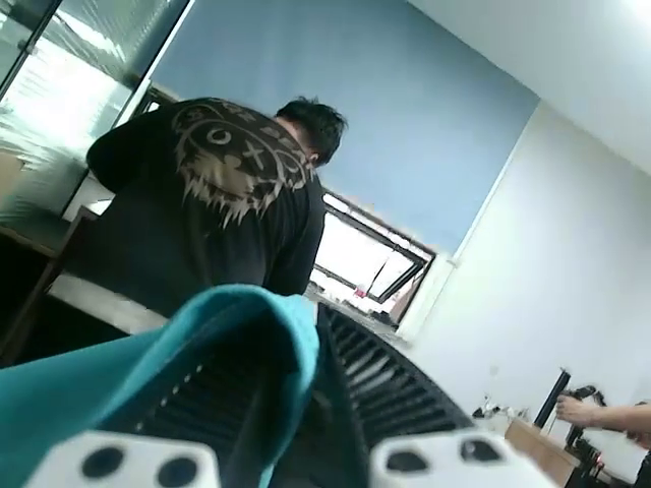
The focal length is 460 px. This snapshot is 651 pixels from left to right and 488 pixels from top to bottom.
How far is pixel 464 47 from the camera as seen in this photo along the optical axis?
96.98 inches

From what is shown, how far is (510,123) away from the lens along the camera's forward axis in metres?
2.538

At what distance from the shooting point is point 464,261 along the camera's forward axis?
8.310 feet

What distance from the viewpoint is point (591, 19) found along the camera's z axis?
202.4 centimetres

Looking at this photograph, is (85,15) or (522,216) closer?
(85,15)

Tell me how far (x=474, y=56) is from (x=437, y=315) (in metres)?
1.416

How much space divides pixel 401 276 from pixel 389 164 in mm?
601

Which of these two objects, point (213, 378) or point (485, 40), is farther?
point (485, 40)

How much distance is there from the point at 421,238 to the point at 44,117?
1752mm

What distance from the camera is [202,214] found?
90.4 centimetres

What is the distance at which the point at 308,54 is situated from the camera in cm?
228.7

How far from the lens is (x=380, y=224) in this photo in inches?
95.39

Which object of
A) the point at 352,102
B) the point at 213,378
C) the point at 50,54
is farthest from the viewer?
the point at 352,102

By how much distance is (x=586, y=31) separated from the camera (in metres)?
2.091

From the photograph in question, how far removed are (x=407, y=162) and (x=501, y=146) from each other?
22.00 inches

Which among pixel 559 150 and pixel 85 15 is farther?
pixel 559 150

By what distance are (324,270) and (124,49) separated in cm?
132.1

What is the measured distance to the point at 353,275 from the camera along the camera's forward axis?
2.415 meters

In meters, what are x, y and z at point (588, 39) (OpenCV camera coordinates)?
(1.169, -0.951, 2.126)

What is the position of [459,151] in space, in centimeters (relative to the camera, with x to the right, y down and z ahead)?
(66.7, -49.9, 247.9)

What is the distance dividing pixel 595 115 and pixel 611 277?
950 millimetres

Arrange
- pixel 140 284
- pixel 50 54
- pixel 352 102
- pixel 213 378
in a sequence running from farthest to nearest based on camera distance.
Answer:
pixel 352 102, pixel 50 54, pixel 140 284, pixel 213 378

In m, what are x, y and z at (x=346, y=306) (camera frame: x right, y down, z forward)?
(0.056, 0.328, 2.413)
